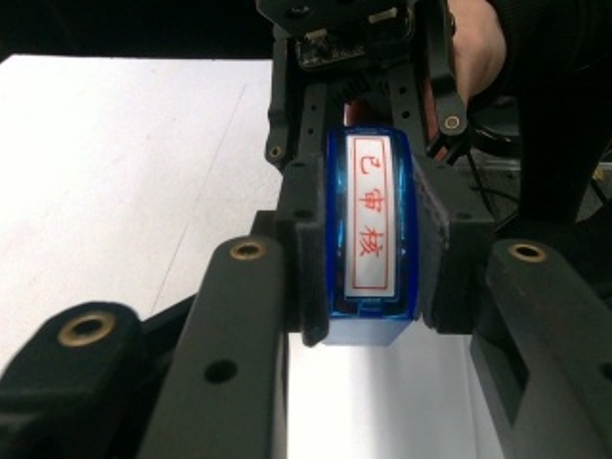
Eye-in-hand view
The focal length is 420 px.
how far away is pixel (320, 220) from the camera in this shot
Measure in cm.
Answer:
8.2 centimeters
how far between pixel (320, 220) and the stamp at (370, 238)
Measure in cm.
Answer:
1.4 centimeters
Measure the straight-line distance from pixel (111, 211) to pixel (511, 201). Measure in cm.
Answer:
118.4 centimeters
